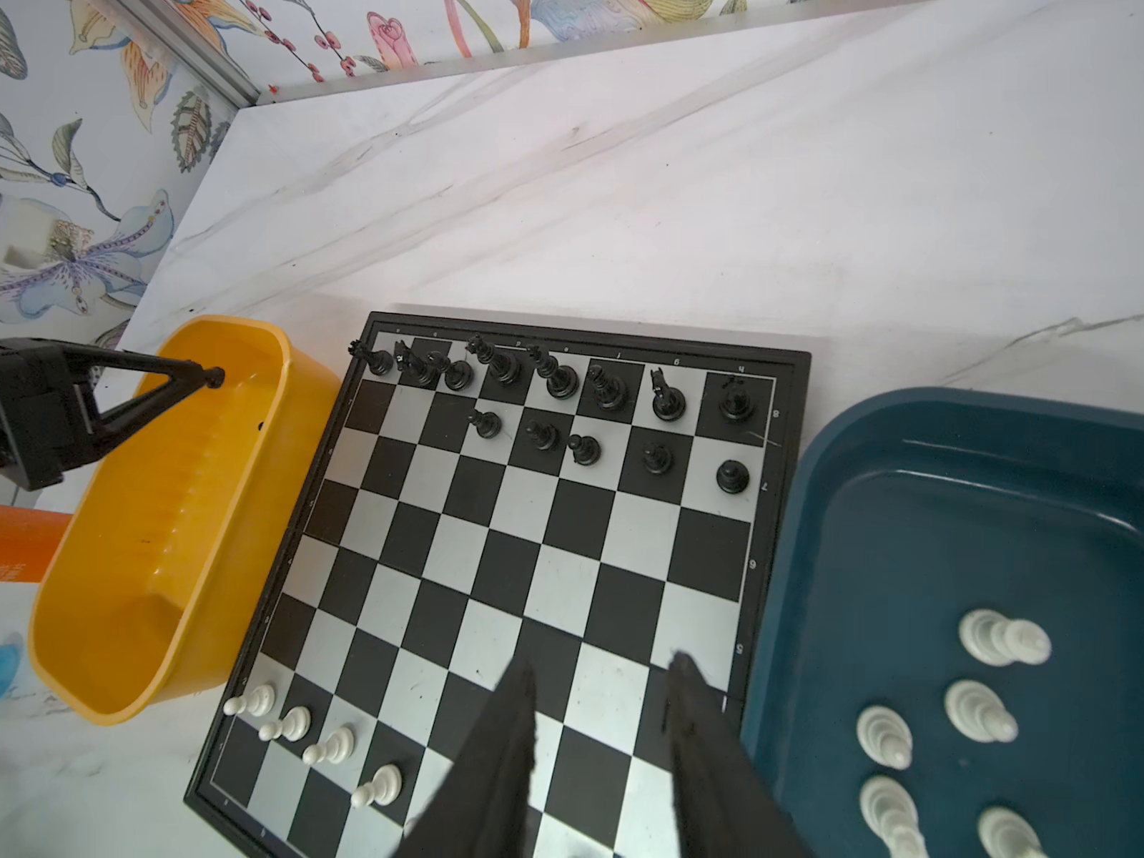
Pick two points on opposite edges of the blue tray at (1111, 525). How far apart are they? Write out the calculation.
Actual size ~ 15.0 cm
Edges: (1021, 398), (1021, 813)
Apparent size = 813 - 398 = 415 px
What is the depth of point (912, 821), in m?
0.176
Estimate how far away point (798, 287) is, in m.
0.283
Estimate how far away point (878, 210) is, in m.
0.281
